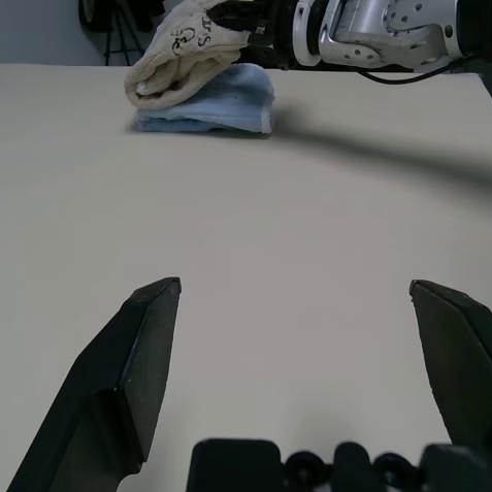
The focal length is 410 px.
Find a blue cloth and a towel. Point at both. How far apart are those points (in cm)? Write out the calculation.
Blue cloth: pixel (209, 103), depth ≈ 50.7 cm
Towel: pixel (177, 51), depth ≈ 44.8 cm
Difference across the image ≈ 4.8 cm
Depth difference = 50.7 - 44.8 = 5.9 cm
Total distance = √(difference across the image² + depth difference²) = √(4.8² + 5.9²) = 7.6 cm
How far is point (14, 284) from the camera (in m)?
0.29
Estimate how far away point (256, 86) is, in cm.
52.2
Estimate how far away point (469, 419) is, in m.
0.08
